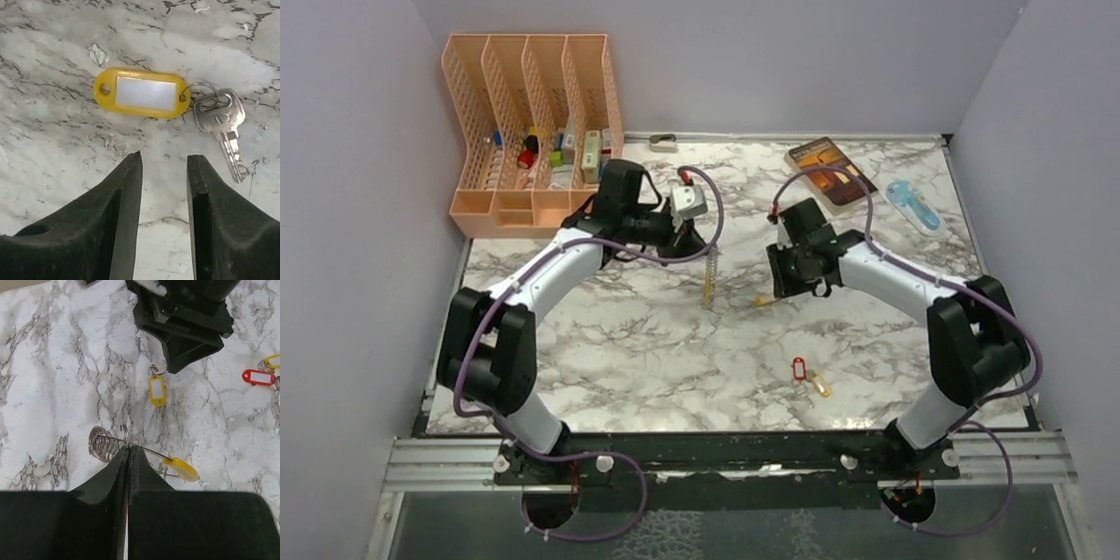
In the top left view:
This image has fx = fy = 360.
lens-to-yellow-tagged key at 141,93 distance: 18cm
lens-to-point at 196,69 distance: 17cm
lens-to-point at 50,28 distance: 18cm
